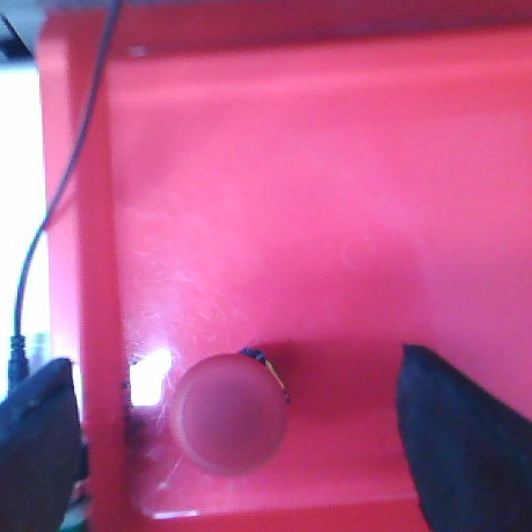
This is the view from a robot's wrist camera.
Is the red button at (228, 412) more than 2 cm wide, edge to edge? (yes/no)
Yes.
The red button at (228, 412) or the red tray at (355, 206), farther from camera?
Probably the red tray.
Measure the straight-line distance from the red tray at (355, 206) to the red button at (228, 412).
Somewhere around 12.8 cm.
